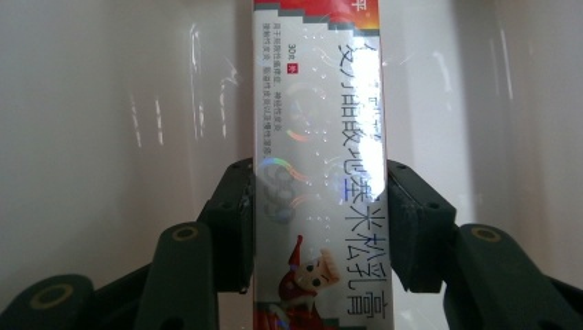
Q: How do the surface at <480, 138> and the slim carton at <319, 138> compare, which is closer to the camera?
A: For the surface at <480, 138> versus the slim carton at <319, 138>, closer to the camera is the slim carton at <319, 138>.
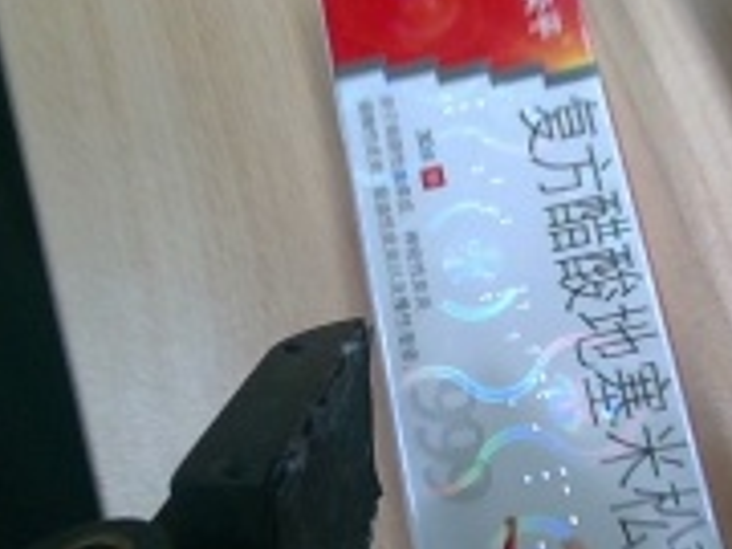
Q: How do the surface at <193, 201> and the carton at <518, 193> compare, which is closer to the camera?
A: For the surface at <193, 201> versus the carton at <518, 193>, closer to the camera is the carton at <518, 193>.
